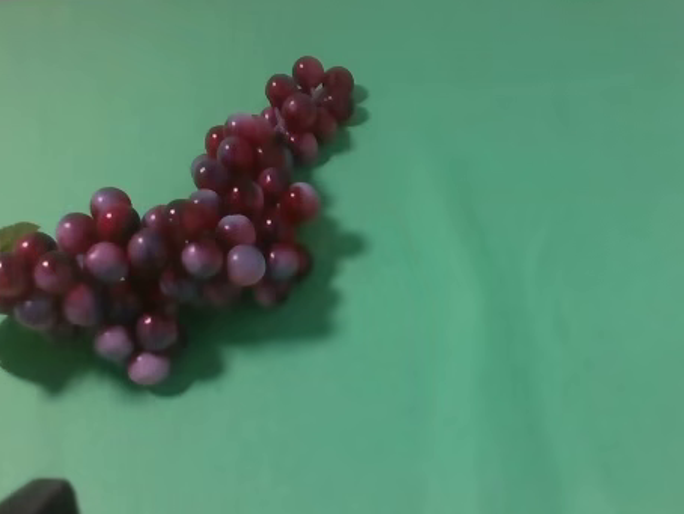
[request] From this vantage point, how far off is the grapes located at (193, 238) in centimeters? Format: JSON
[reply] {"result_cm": 41.5}
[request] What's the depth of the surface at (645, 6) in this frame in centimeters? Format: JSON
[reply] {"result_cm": 58.0}
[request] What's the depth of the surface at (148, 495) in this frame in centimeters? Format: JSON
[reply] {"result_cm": 39.1}
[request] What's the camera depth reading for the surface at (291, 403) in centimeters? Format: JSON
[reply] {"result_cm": 41.2}
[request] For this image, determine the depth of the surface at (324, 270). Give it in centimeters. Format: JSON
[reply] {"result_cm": 46.4}
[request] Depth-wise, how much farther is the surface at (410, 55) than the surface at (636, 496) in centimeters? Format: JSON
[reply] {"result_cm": 22.2}
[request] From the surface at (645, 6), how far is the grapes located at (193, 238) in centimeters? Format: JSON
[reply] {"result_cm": 34.4}
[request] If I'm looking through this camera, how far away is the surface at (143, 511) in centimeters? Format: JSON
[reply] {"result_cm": 38.6}
